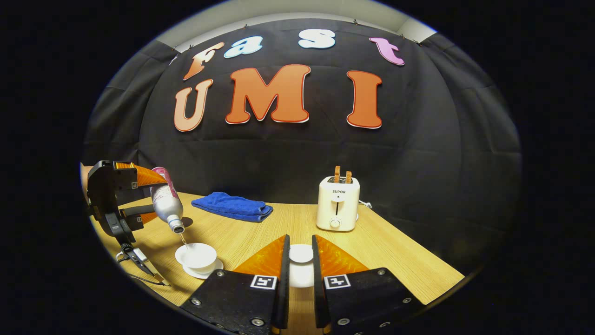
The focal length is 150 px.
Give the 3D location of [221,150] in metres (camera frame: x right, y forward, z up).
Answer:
(-0.361, 0.620, 0.111)

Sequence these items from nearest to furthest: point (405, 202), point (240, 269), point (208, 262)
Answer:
point (240, 269)
point (208, 262)
point (405, 202)

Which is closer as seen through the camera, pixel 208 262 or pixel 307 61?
pixel 208 262

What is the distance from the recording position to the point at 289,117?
558mm

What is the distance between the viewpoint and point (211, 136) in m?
0.605

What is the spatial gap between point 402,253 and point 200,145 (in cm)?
90.6

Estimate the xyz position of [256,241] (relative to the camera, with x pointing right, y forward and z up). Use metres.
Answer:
(-0.113, 0.350, -0.216)

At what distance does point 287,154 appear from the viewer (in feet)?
1.982

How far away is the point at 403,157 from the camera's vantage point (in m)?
0.518

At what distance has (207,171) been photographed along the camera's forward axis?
65.4cm

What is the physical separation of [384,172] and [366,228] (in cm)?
30.0

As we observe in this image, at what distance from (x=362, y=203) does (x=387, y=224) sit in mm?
226

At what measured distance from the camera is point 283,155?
23.90 inches

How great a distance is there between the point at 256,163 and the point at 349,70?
61.6 centimetres

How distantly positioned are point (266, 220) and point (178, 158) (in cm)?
65.5

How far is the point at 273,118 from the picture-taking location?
56.6 cm

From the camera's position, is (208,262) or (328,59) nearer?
(208,262)

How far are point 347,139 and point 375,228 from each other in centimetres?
38.9

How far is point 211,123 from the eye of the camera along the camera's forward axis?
1.926 feet

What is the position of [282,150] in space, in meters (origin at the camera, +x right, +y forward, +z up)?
(-0.066, 0.602, 0.095)

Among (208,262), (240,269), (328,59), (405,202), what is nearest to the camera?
(240,269)

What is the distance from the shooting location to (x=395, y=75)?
1.380 ft

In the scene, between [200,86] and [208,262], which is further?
[200,86]
